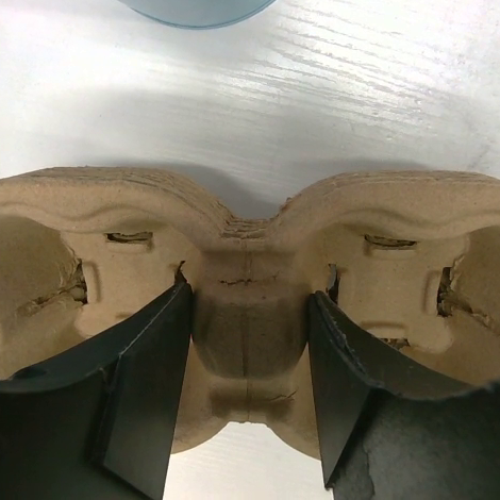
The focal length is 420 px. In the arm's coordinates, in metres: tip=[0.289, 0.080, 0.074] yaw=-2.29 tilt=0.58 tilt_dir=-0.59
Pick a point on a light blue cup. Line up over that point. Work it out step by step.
Light blue cup: pixel (178, 7)
Where the gripper would land: (248, 297)
Offset right in the picture ≈ -0.036 m
Offset up in the picture ≈ 0.104 m
Picture right, in the arm's axes = (cos(yaw), sin(yaw)) = (cos(-2.29), sin(-2.29)) = (-0.659, -0.752)
Picture up, in the arm's axes = (-sin(yaw), cos(yaw)) = (0.752, -0.659)
Move = offset right · picture right + offset up · picture up = -0.036 · (-0.659, -0.752) + 0.104 · (0.752, -0.659) = (0.102, -0.041) m
Goal = tip + move = (0.289, 0.080) + (0.102, -0.041) = (0.391, 0.039) m
Length of the move = √(0.102² + (-0.041)²) = 0.110 m
Lined up to begin with (within 0.02 m)? 0.110 ≥ 0.02, so no
